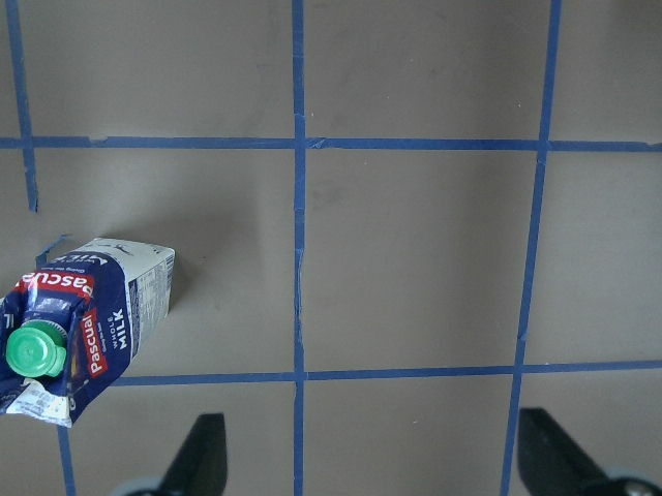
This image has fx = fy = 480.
Along the camera's viewing axis, point (619, 402) is 542 mm out.
The Euclidean distance from point (173, 436) to point (246, 218) measures 246 mm.
Looking at point (101, 198) and point (422, 430), what sits nearer the lens is point (101, 198).
Point (349, 260) has a depth from the camera of 479 mm.
